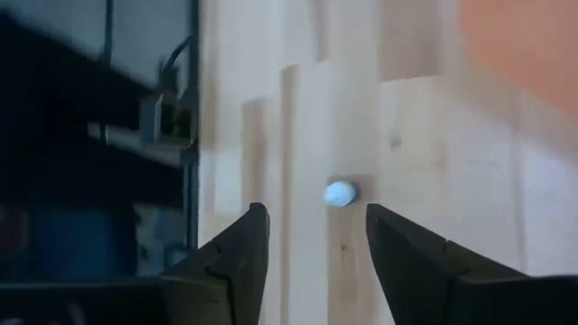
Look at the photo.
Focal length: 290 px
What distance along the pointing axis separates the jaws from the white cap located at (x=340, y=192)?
Approximately 8.4 cm.
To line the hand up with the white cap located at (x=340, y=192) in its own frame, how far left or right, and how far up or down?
2.4 cm to the right, 3.3 cm down.
